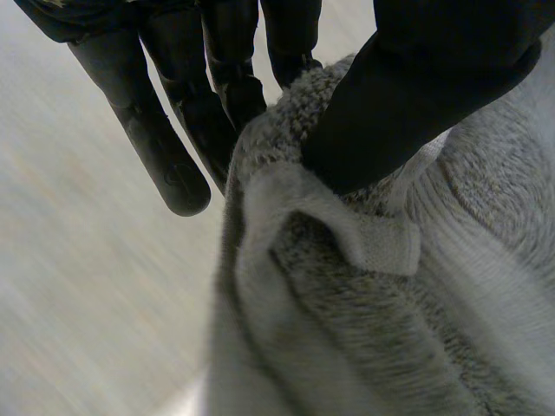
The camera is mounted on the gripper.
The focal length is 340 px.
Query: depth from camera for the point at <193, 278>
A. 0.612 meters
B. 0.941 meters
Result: A.
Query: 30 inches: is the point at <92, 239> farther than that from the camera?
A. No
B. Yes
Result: A.
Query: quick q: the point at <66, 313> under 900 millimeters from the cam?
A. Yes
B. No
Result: A.
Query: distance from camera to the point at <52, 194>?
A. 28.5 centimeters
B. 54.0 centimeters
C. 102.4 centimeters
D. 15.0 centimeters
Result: B.
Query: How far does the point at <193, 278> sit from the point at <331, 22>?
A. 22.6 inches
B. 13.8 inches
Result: A.
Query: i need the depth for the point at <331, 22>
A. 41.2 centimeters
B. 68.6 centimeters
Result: B.
